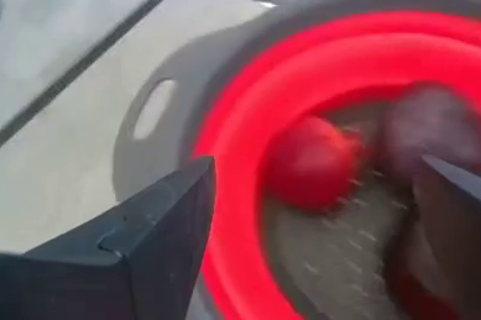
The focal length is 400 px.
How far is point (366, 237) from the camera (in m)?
0.201
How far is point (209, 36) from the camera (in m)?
0.197
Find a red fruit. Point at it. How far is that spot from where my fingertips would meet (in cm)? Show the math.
Where the fingertips would meet: pixel (323, 174), depth ≈ 11.0 cm
Red fruit: pixel (312, 161), depth ≈ 19.1 cm
Ahead = object depth − fingertip depth = 19.1 − 11.0 = 8.1 cm
Right of the fingertips ≈ 0.2 cm
Down from the fingertips ≈ 0.8 cm
Distance = √(ahead² + right² + down²) = √(8.1² + 0.2² + 0.8²) = 8.1 cm
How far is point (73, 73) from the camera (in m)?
1.621
